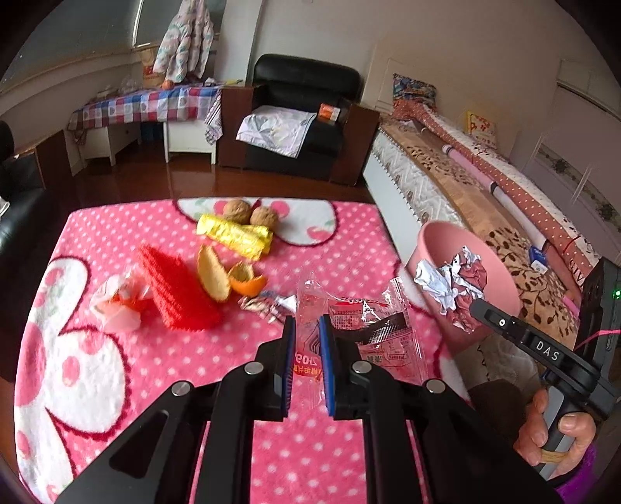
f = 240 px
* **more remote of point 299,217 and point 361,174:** Point 361,174
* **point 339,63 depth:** 1.4 m
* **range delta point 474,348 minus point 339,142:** -0.8 m
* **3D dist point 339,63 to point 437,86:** 0.8 m
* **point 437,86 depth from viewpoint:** 1.4 m
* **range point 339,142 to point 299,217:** 1.1 m
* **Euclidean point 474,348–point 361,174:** 1.3 m
